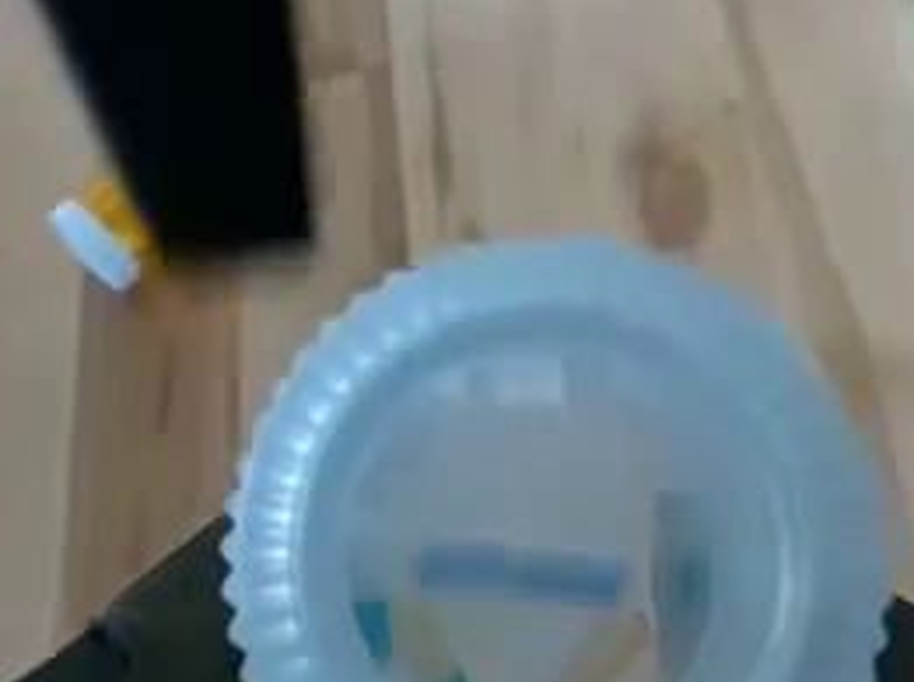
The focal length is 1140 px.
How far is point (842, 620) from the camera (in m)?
0.07
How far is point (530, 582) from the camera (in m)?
0.07
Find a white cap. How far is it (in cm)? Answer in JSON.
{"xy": [106, 260], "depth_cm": 28.9}
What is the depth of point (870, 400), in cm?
24.5
